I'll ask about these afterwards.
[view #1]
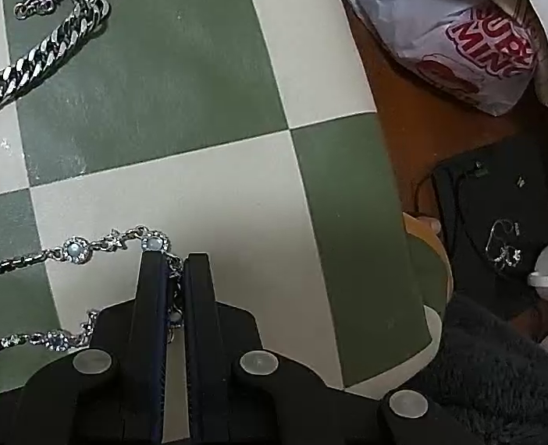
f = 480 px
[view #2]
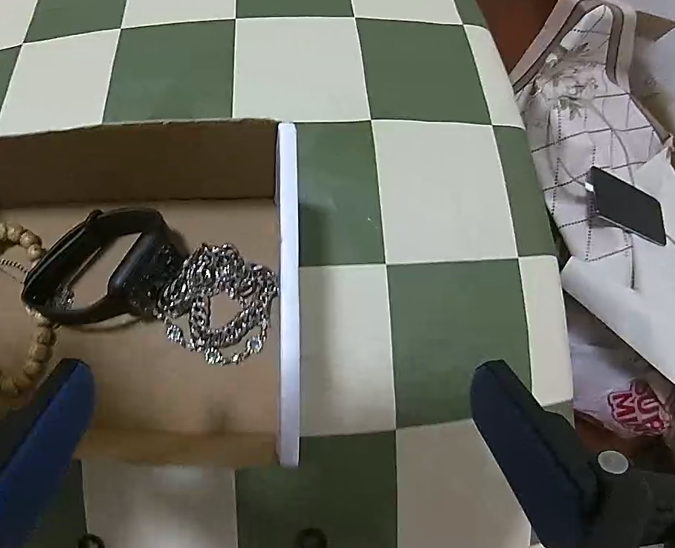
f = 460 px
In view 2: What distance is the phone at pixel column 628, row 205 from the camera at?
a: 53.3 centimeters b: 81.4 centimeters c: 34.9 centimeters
a: 53.3 centimeters
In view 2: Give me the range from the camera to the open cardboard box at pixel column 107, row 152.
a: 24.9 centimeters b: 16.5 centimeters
b: 16.5 centimeters
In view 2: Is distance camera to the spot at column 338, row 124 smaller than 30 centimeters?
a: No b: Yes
b: Yes
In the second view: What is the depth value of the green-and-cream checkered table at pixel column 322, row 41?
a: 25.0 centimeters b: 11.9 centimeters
a: 25.0 centimeters
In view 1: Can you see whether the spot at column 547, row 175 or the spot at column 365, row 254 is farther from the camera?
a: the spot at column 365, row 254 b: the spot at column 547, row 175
b: the spot at column 547, row 175
